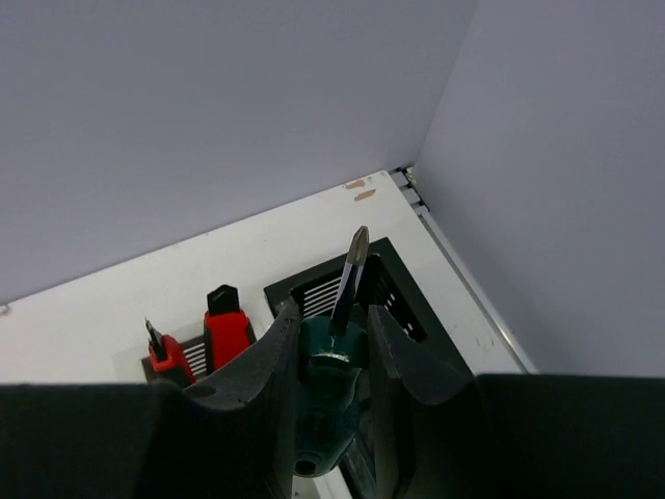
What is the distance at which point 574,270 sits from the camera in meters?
0.377

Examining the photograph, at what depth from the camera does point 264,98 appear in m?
0.344

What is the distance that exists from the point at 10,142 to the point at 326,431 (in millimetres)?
298

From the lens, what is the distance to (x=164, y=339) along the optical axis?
244 millimetres

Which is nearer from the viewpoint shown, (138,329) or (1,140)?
(1,140)

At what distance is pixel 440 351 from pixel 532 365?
21.8 centimetres

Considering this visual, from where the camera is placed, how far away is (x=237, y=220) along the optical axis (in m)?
0.467

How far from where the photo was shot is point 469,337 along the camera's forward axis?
16.95 inches

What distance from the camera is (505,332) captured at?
1.514 ft

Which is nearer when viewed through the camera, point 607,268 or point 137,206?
point 607,268

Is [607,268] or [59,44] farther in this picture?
[607,268]

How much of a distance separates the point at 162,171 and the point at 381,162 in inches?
10.33

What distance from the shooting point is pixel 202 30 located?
27.4 centimetres

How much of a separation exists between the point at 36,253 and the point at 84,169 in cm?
10.8

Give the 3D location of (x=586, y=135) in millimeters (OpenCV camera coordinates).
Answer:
(198, -93, 322)

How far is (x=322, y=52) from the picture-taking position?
33.3 centimetres

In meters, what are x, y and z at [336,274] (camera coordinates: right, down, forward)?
(-0.001, 0.017, 0.313)

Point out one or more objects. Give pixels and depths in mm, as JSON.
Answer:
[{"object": "black slotted bin", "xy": [400, 304], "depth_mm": 314}, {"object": "stubby green-handled screwdriver", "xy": [330, 388], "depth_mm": 123}]
